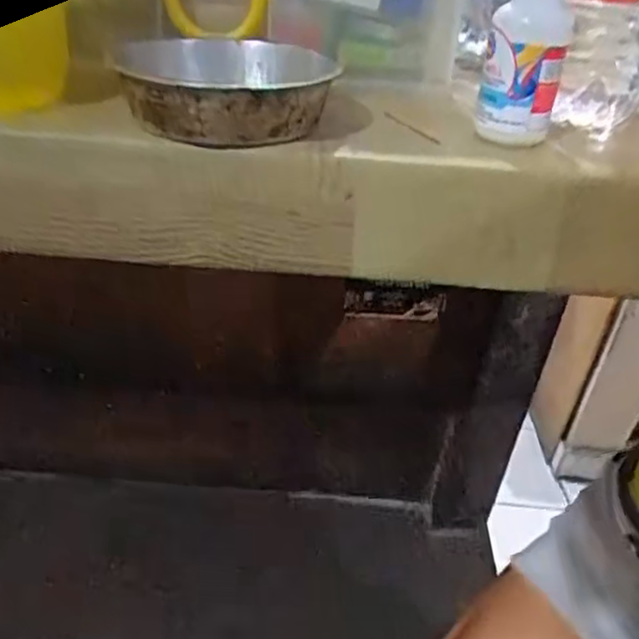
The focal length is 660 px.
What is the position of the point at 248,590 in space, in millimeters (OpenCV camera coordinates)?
(-65, 249, 605)

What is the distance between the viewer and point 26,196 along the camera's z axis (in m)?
0.310

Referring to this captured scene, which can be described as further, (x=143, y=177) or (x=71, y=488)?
(x=71, y=488)

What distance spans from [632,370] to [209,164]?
4.902ft

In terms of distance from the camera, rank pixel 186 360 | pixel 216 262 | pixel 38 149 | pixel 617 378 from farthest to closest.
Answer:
pixel 617 378 → pixel 186 360 → pixel 216 262 → pixel 38 149

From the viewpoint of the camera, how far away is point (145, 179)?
11.74 inches

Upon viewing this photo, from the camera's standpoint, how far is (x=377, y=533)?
2.186 ft

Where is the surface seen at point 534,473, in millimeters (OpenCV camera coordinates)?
(560, 403, 1713)

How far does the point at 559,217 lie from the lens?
29.9 centimetres

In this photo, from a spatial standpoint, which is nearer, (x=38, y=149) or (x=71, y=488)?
(x=38, y=149)

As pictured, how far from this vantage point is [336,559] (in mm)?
636

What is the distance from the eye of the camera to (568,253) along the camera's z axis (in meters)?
0.308

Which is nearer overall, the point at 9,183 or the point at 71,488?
the point at 9,183

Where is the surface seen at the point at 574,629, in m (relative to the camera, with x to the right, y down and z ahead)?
(0.129, 0.157, 0.334)

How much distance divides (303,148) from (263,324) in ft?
0.891

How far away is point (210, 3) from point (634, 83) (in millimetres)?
240

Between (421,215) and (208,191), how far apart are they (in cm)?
9.9

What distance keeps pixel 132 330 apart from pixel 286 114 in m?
0.337

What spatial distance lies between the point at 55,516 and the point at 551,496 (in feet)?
4.713

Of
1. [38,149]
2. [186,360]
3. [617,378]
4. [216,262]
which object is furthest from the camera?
[617,378]

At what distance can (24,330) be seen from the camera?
0.594 m

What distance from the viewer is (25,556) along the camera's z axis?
22.30 inches

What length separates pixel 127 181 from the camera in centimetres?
30.0
